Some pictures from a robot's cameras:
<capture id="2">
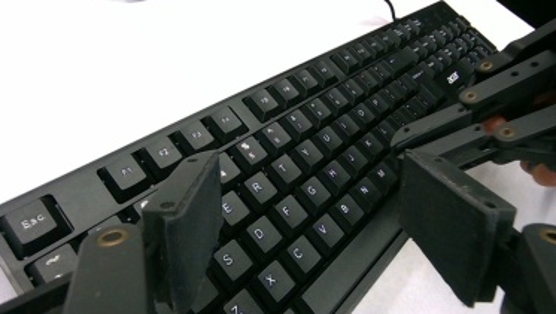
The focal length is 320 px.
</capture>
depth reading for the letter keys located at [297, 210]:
0.164 m
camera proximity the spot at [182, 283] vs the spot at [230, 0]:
the spot at [182, 283]
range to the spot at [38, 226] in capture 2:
0.125 m
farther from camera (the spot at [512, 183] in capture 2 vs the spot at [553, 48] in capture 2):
the spot at [512, 183] in capture 2
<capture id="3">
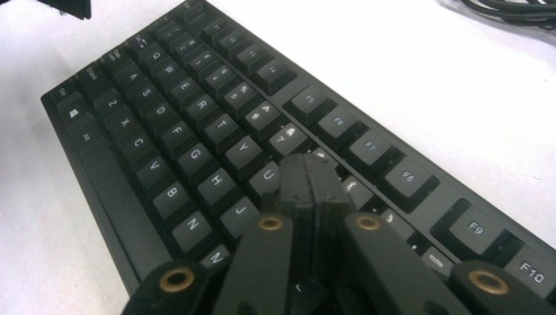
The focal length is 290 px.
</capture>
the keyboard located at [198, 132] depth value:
0.144 m
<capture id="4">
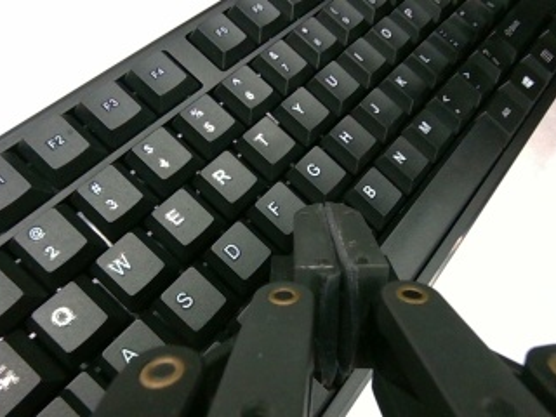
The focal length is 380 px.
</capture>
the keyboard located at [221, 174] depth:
0.117 m
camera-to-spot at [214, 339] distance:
0.104 m
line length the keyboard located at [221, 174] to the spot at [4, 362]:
0.072 m
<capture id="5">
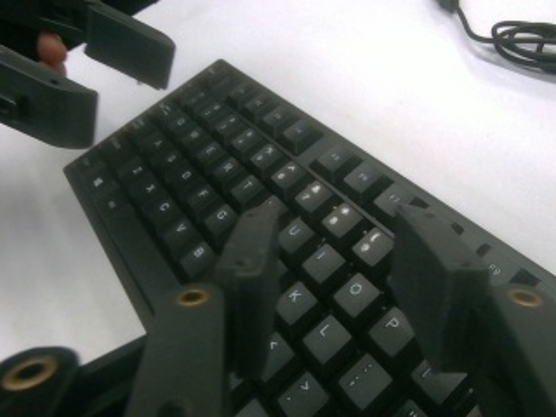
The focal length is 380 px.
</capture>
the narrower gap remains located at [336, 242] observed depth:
0.157 m
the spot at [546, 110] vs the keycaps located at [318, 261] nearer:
the keycaps located at [318, 261]
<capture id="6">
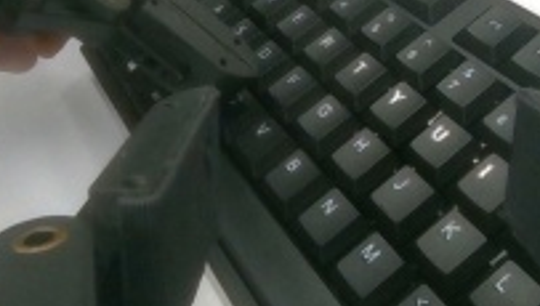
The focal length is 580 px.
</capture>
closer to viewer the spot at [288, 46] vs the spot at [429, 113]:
the spot at [429, 113]
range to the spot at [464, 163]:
0.158 m
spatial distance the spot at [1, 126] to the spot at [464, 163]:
0.207 m
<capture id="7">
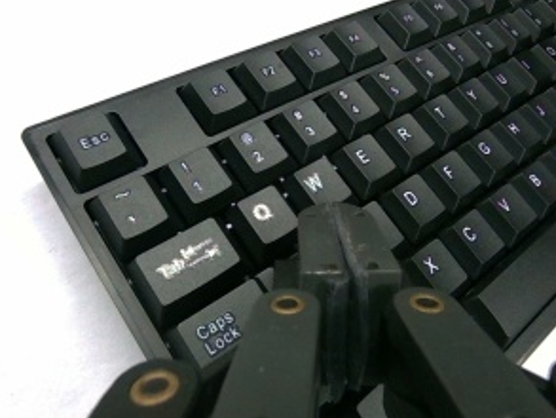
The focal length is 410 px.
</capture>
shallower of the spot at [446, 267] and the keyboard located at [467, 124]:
the spot at [446, 267]
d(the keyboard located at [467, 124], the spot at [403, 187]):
0.040 m
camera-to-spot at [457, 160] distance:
0.132 m
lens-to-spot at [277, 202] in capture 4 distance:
0.118 m
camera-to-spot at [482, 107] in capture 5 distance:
0.204 m
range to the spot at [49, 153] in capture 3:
0.178 m
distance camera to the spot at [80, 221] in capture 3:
0.151 m
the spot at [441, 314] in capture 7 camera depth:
0.064 m
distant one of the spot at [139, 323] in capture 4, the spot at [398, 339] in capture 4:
the spot at [139, 323] in capture 4
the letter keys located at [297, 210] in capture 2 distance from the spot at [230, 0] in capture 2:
0.193 m
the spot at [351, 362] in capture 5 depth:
0.128 m
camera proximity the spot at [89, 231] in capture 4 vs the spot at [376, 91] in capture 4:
the spot at [89, 231] in capture 4
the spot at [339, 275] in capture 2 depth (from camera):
0.156 m
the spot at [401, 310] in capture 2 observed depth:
0.177 m
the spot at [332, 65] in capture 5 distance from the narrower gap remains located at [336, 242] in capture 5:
0.156 m
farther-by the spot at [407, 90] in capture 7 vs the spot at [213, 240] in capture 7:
0.035 m
